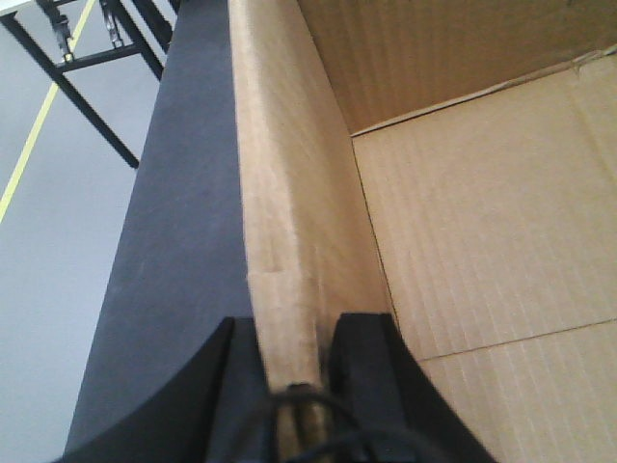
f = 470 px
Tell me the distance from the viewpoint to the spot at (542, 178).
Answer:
29.4 cm
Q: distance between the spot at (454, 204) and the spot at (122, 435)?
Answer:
26.7 cm
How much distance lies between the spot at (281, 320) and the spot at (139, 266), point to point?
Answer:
56.5 cm
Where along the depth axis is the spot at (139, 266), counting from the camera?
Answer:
61.6 cm
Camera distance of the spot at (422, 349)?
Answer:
26.7 cm
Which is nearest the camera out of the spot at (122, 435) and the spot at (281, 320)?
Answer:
The spot at (122, 435)
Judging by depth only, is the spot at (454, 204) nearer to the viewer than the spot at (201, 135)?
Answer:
Yes
